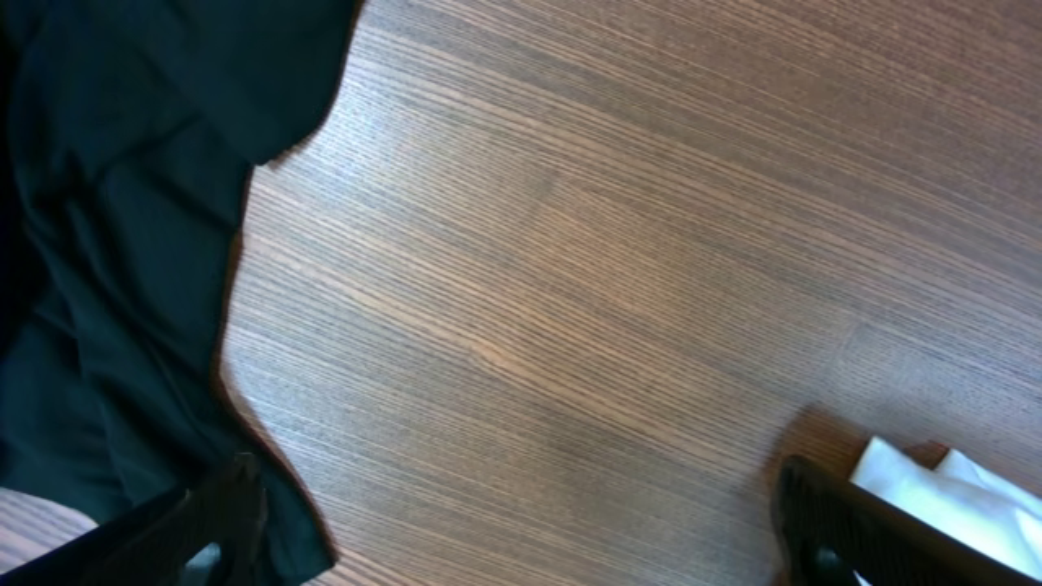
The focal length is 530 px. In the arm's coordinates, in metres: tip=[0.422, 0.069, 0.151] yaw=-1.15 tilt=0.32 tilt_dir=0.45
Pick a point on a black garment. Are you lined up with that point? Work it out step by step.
Black garment: pixel (168, 90)
Going straight down, the gripper lands at: (523, 318)
Offset right in the image ~ -0.158 m
Offset up in the image ~ 0.104 m
Image right, in the arm's axes = (cos(yaw), sin(yaw)) = (cos(-1.15), sin(-1.15)) = (0.408, -0.913)
Image up, in the arm's axes = (-sin(yaw), cos(yaw)) = (0.913, 0.408)
Move = offset right * image right + offset up * image up = -0.158 * (0.408, -0.913) + 0.104 * (0.913, 0.408) = (0.030, 0.187) m
Goal = tip + move = (0.422, 0.069) + (0.030, 0.187) = (0.452, 0.256) m
Length of the move = sqrt(0.030**2 + 0.187**2) = 0.189 m
Lined up (within 0.02 m)? 0.189 >= 0.02, so no
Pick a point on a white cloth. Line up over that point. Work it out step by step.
White cloth: pixel (956, 495)
Going straight down, the gripper lands at: (523, 318)
Offset right in the image ~ 0.222 m
Offset up in the image ~ -0.091 m
Image right, in the arm's axes = (cos(yaw), sin(yaw)) = (cos(-1.15), sin(-1.15)) = (0.408, -0.913)
Image up, in the arm's axes = (-sin(yaw), cos(yaw)) = (0.913, 0.408)
Move = offset right * image right + offset up * image up = 0.222 * (0.408, -0.913) + (-0.091) * (0.913, 0.408) = (0.007, -0.240) m
Goal = tip + move = (0.422, 0.069) + (0.007, -0.240) = (0.429, -0.171) m
Length of the move = sqrt(0.007**2 + (-0.240)**2) = 0.240 m
Lined up before moving (within 0.02 m)? 0.240 >= 0.02, so no
